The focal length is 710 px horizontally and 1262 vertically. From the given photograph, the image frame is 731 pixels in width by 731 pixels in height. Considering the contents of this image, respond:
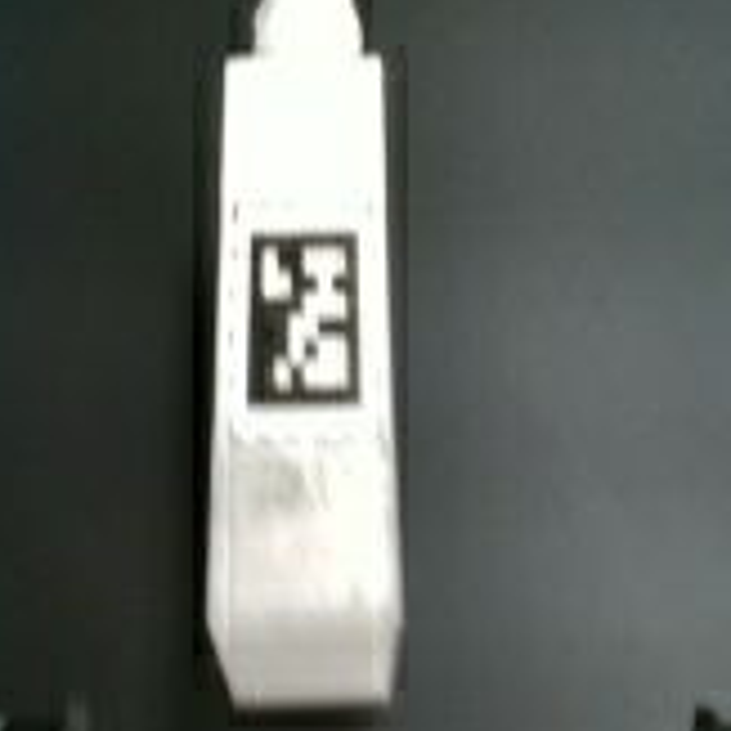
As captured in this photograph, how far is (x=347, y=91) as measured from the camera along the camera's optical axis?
0.454 ft

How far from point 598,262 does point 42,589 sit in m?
0.127

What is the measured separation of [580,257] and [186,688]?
10.2 cm

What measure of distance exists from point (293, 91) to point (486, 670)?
2.92 inches

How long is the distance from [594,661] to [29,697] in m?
0.110

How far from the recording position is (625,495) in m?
0.151

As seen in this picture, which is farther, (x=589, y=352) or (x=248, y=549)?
(x=589, y=352)

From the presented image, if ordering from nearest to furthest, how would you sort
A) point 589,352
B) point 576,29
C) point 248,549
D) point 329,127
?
point 248,549 → point 329,127 → point 589,352 → point 576,29

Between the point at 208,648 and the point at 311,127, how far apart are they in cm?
6.1

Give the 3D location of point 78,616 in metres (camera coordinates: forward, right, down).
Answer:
(0.139, -0.057, 0.028)

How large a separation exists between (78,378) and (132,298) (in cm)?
1.5

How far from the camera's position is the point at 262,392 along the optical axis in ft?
0.397

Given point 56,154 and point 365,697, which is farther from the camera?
point 56,154

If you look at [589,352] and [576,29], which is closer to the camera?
[589,352]

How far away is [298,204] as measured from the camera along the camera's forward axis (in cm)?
13.1

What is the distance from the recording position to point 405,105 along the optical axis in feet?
0.576

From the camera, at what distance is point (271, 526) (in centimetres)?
11.5

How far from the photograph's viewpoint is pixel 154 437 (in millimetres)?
150

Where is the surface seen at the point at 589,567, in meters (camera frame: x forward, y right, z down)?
(0.146, 0.046, 0.023)

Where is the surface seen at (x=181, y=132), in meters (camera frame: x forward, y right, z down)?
(0.171, -0.044, -0.032)

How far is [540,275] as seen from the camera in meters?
0.164

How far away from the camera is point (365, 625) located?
0.113 meters

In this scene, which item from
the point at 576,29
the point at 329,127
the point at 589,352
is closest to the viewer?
the point at 329,127
